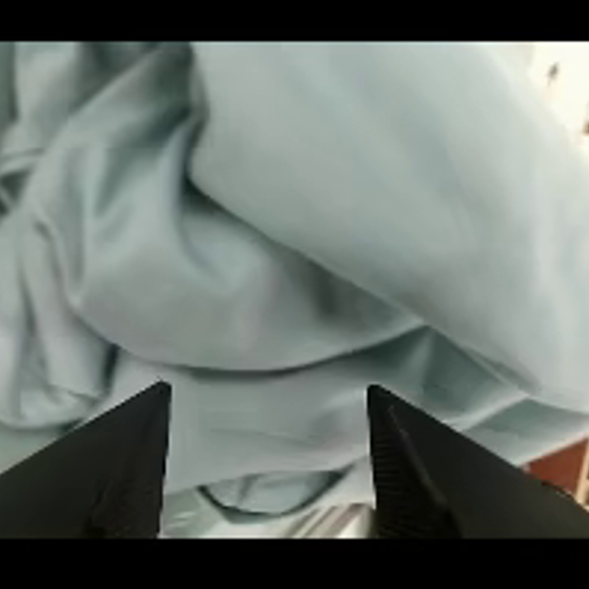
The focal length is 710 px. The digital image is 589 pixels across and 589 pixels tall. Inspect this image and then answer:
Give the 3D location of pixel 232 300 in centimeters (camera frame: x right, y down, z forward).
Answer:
(-1.5, 0.1, 17.5)

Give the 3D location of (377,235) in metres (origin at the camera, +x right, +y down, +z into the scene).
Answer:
(0.019, -0.013, 0.162)

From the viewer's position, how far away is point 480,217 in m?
0.161

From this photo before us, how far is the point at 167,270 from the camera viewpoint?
6.74 inches

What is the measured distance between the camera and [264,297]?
0.177 meters

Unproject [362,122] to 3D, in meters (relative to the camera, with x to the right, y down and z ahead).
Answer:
(0.015, -0.037, 0.154)

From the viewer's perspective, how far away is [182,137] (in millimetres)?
175

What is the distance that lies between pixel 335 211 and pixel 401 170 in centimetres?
1.7

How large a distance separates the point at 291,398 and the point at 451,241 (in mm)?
69

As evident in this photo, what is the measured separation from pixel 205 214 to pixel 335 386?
0.206 ft

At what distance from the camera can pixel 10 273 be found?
0.654 feet

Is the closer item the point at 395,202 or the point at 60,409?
the point at 395,202

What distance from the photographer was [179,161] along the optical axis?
17.3 centimetres

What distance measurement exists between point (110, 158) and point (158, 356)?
0.182ft

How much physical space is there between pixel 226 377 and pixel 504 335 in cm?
7.6

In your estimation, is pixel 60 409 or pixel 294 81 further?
pixel 60 409

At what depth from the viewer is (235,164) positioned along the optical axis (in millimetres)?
162

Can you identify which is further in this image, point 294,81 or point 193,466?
point 193,466

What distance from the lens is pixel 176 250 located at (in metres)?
0.170

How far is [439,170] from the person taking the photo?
0.514 ft

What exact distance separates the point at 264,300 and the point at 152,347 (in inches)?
1.42
